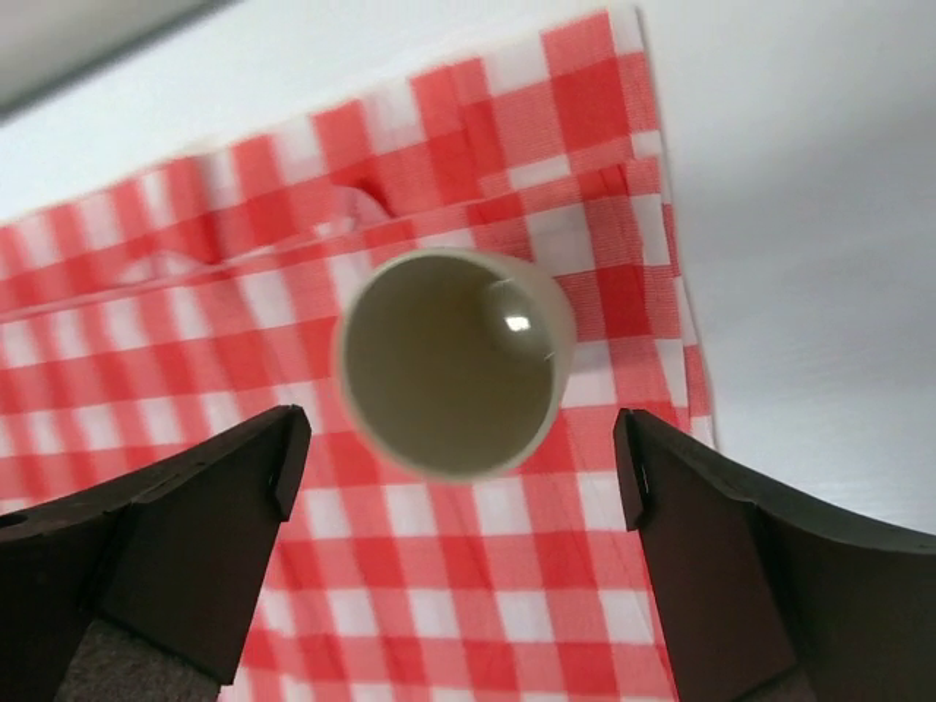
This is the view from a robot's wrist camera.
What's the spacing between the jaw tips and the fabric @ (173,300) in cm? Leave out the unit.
26
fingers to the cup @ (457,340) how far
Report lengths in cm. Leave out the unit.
11
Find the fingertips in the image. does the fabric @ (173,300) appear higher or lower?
higher
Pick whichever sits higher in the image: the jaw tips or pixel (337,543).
the jaw tips
